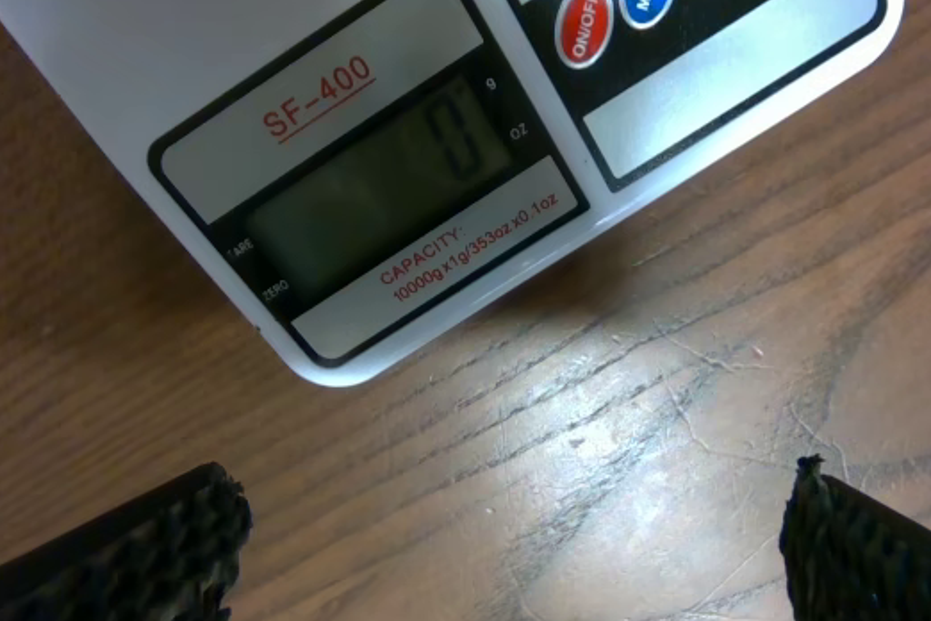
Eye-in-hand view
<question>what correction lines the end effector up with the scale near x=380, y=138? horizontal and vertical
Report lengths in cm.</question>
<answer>left 2.6, up 5.1</answer>
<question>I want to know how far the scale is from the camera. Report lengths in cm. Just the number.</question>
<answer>11.3</answer>
